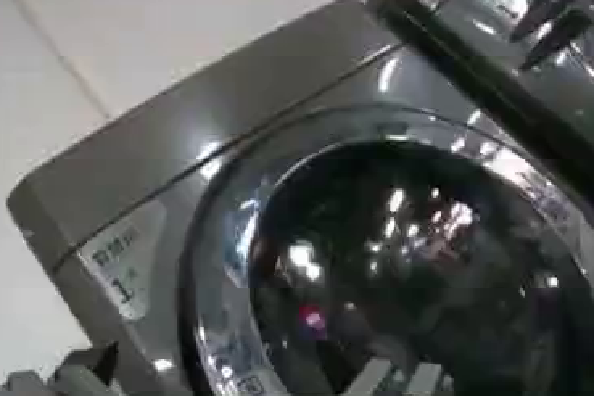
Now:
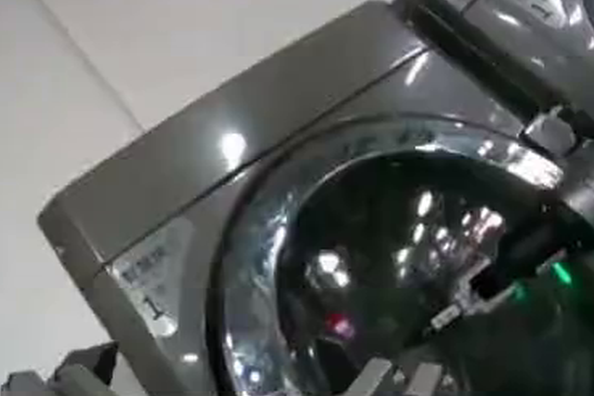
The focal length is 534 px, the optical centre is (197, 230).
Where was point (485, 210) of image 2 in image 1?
[456, 207]
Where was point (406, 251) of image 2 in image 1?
[378, 246]
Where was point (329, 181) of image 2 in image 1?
[302, 167]
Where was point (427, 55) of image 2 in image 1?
[400, 51]
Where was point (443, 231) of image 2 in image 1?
[414, 226]
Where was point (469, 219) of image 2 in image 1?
[440, 216]
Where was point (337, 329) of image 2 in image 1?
[308, 321]
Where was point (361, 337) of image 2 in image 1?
[331, 329]
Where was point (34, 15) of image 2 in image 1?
[11, 11]
